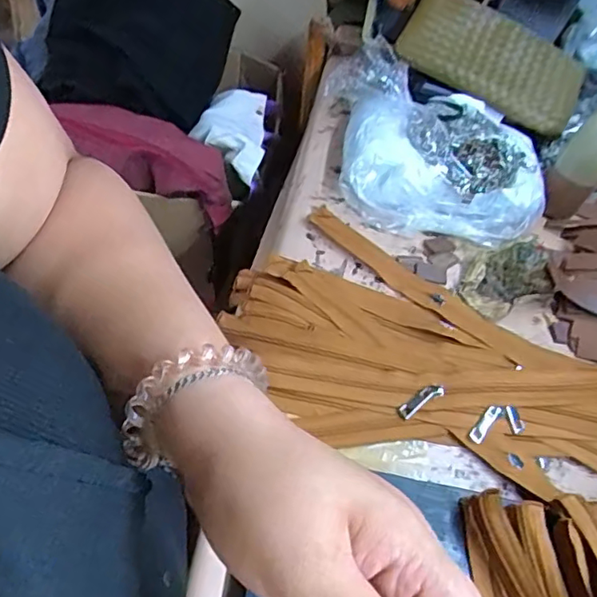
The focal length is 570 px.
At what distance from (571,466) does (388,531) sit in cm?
33.4

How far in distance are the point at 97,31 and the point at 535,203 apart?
560 mm

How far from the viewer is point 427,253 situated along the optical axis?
57.6 cm

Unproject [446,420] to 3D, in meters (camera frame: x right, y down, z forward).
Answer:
(0.116, 0.097, 0.454)

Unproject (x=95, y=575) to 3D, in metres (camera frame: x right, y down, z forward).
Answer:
(-0.066, 0.090, 0.179)

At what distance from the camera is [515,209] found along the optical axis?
59.1 centimetres

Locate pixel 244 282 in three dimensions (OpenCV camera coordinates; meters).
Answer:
(-0.049, -0.014, 0.509)

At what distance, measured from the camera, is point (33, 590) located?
0.15m

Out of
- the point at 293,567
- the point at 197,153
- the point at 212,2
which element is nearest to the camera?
the point at 293,567

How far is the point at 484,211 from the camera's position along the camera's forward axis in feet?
1.93

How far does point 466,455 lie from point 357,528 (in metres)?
0.29

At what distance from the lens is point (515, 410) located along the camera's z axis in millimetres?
466

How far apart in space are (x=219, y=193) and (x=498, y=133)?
31.5 cm

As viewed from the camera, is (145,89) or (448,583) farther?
(145,89)

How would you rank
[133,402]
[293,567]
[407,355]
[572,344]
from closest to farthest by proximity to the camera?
[293,567], [133,402], [407,355], [572,344]

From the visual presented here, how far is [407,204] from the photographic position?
1.885ft

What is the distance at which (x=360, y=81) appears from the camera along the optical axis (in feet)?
2.10

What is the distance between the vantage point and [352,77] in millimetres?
641

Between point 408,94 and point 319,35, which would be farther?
point 319,35

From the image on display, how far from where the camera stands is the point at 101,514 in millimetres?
189

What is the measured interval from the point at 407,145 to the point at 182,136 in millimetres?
301

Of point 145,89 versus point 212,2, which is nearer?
point 145,89

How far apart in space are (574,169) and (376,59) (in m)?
0.24
